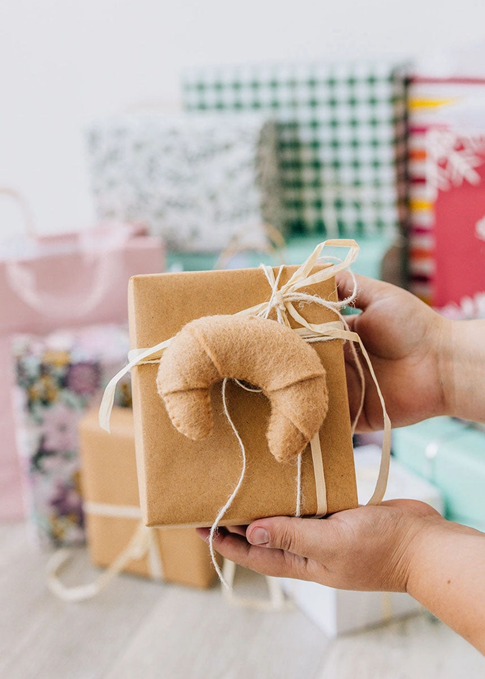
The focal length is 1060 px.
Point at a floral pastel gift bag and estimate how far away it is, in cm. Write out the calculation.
Pixel: (58, 416)
Opposite edges: (43, 542), (74, 330)
Span in pixels = sqrt((74 - 43)^2 + (542 - 330)^2) = 214 px
Physical span: about 24.6 cm
Distance from the camera = focal length * physical span / span in pixels = 1060 * 24.6 / 214 = 121.9 cm
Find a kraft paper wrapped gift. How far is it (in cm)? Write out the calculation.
Pixel: (218, 456)
Opposite edges: (185, 273), (261, 515)
Span in pixels = sqrt((261 - 185)^2 + (515 - 273)^2) = 254 px
Physical span: about 18.0 cm
Distance from the camera = focal length * physical span / span in pixels = 1060 * 18.0 / 254 = 75.1 cm
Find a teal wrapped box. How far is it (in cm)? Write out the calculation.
Pixel: (284, 256)
Opposite edges: (168, 262), (390, 245)
Span in pixels = sqrt((390 - 168)^2 + (262 - 245)^2) = 223 px
Physical span: about 28.2 cm
Distance from the camera = focal length * physical span / span in pixels = 1060 * 28.2 / 223 = 134.0 cm
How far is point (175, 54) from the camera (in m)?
1.533
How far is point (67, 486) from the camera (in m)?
1.238
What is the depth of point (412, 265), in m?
1.423
